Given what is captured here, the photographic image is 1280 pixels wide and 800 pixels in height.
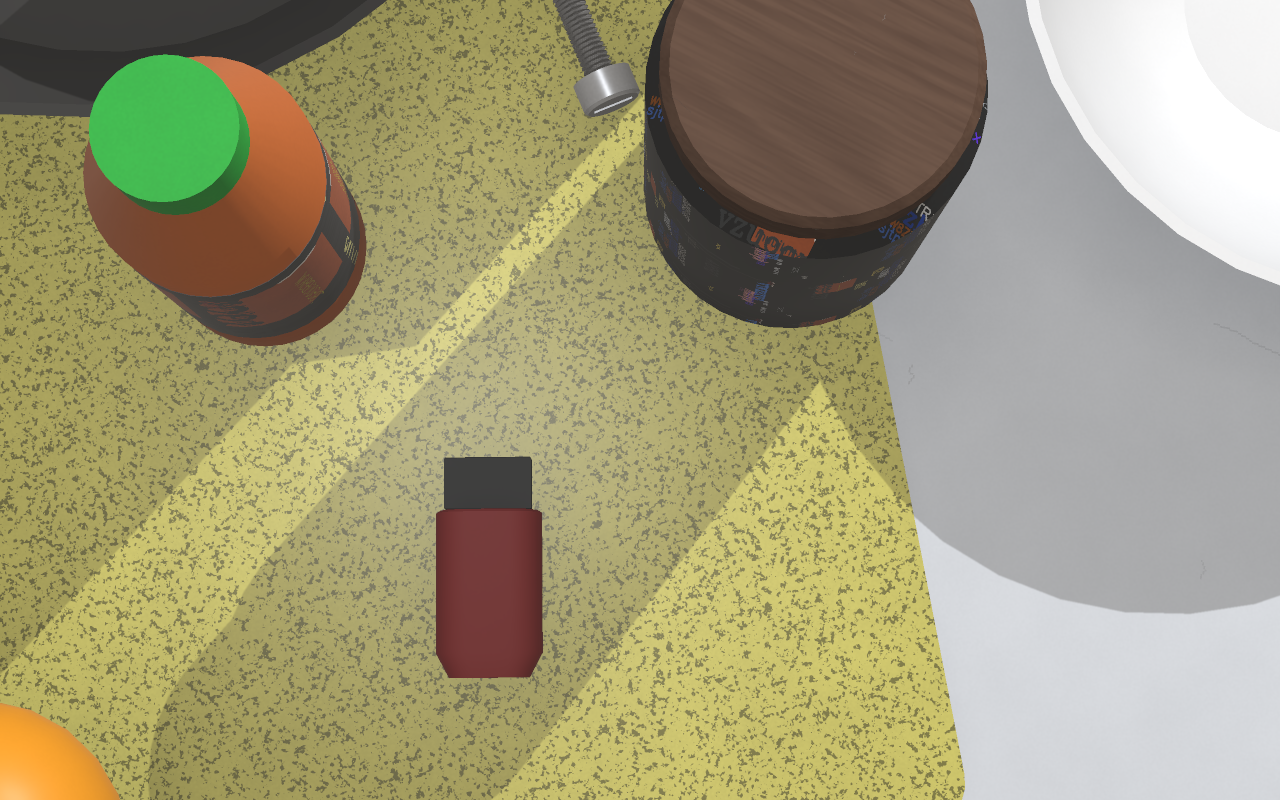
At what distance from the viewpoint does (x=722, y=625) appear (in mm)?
587

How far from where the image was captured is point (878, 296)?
1.935 feet

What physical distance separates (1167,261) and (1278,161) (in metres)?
0.037

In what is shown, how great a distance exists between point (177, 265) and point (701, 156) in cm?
11.5

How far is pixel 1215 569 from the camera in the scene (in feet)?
1.932

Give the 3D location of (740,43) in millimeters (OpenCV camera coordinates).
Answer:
(20, -72, 478)

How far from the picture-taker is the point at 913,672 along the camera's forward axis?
23.04 inches

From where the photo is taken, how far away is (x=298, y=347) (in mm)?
595

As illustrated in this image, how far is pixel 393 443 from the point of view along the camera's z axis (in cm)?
59.2

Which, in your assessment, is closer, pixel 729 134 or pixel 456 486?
pixel 729 134

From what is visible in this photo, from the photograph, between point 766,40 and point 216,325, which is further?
point 216,325

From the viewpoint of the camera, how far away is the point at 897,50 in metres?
0.477

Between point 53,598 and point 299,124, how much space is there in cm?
15.4

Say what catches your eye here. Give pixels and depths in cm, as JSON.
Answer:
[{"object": "jar", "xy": [806, 146], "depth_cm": 47.5}, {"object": "plug", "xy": [488, 569], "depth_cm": 57.3}]

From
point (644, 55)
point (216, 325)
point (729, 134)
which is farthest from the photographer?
point (644, 55)

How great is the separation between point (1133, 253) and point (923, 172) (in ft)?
0.465

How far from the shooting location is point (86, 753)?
0.548m

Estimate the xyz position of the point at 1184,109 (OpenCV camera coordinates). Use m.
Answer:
(0.138, -0.074, 0.596)
